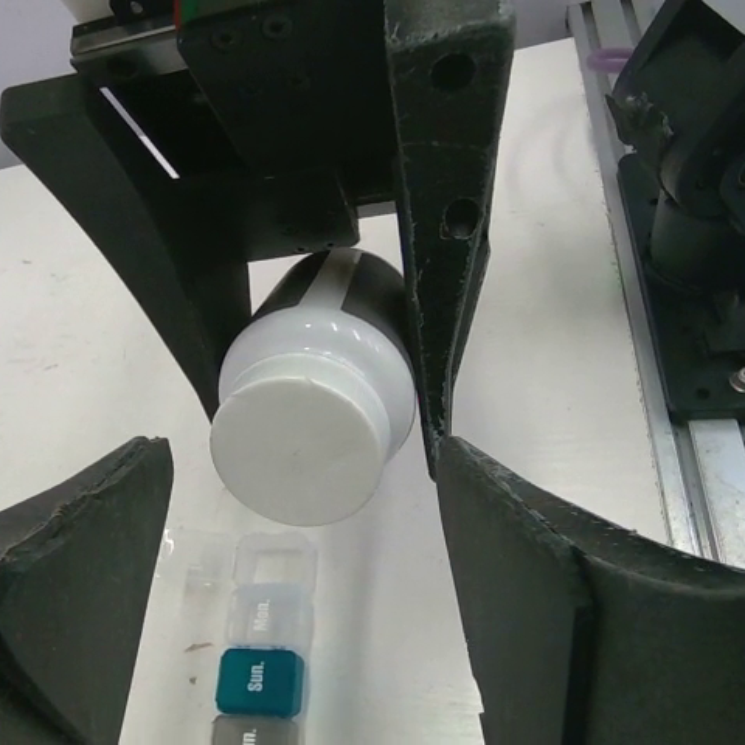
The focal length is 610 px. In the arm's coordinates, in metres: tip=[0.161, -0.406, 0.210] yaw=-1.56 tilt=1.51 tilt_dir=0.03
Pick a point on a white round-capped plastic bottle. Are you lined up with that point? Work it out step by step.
White round-capped plastic bottle: pixel (318, 399)
Going straight down, the gripper lands at: (300, 452)
Offset right in the picture ≈ 0.011 m
Offset up in the picture ≈ 0.000 m
Picture right, in the arm's axes = (cos(yaw), sin(yaw)) = (cos(-1.56), sin(-1.56)) = (0.011, -1.000)
Picture up, in the arm's axes = (-sin(yaw), cos(yaw)) = (1.000, 0.011)
Move = offset right × picture right + offset up × picture up = 0.011 × (0.011, -1.000) + 0.000 × (1.000, 0.011) = (0.000, -0.011) m
Goal = tip + move = (0.161, -0.406) + (0.000, -0.011) = (0.161, -0.417) m
Distance to move = √(0.000² + (-0.011)²) = 0.011 m
Lined up (within 0.02 m)? 0.011 < 0.02, so yes
